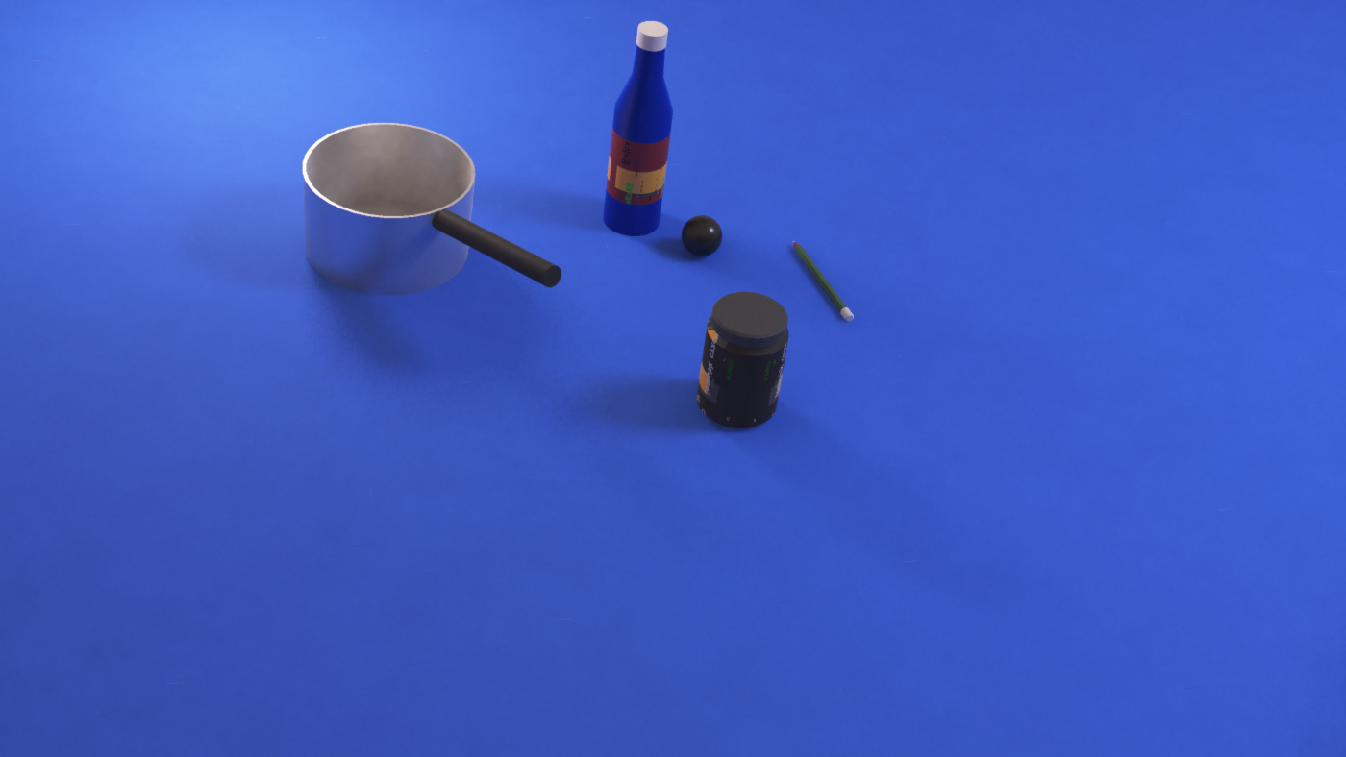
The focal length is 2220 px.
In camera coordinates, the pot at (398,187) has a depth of 2.31 meters.
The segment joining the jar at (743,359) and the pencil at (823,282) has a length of 0.27 meters.
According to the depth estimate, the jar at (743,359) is 2.03 meters from the camera.
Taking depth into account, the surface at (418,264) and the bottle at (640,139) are 0.26 meters apart.
